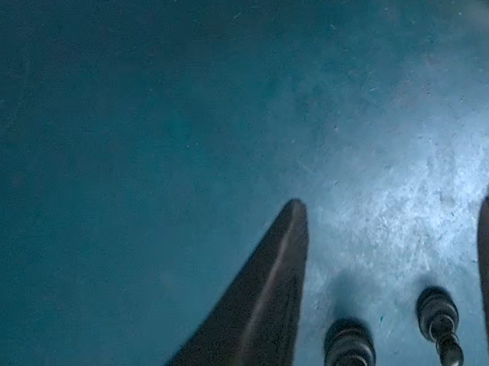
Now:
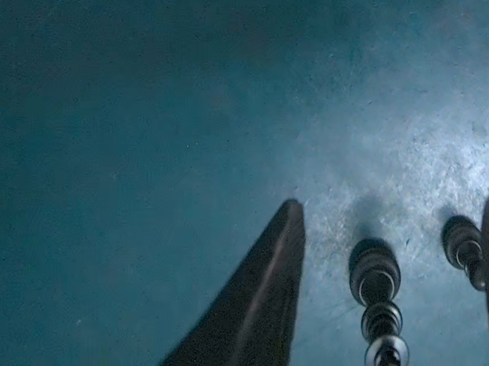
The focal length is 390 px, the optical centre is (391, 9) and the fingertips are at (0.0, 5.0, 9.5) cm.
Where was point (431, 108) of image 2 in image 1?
[397, 182]
